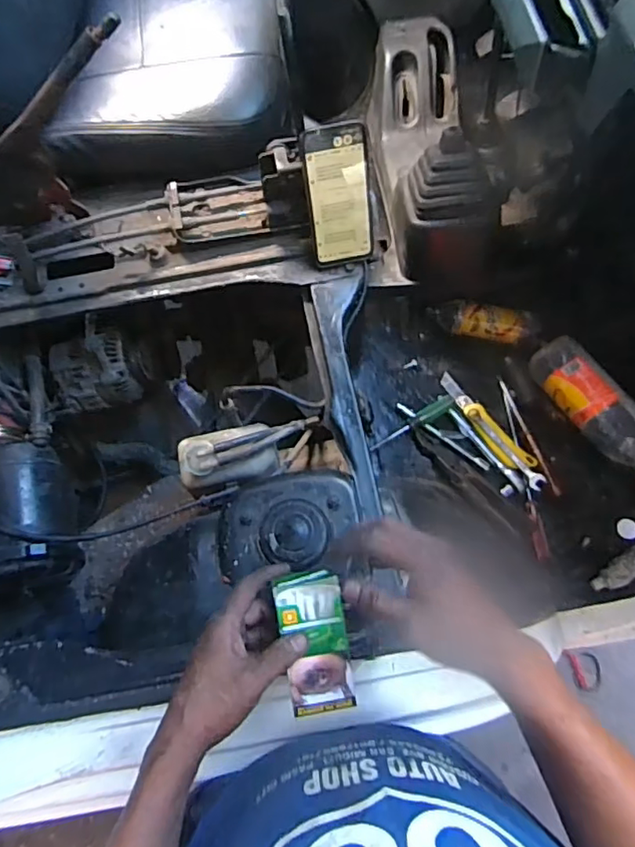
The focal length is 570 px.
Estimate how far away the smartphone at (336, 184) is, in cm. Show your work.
Edges: (330, 124), (347, 262)
Real span across the line of sight ≈ 17.6 cm
Span in pixels = sqrt((347 - 330)^2 + (262 - 124)^2) = 139 px
Depth = focal length * real span / span in pixels = 570 * 17.6 / 139 = 72.2 cm
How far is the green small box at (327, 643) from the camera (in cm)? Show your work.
Edges: (302, 573), (325, 713)
Real span across the line of sight ≈ 12.3 cm
Span in pixels = sqrt((325 - 302)^2 + (713 - 573)^2) = 142 px
Depth = focal length * real span / span in pixels = 570 * 12.3 / 142 = 49.4 cm
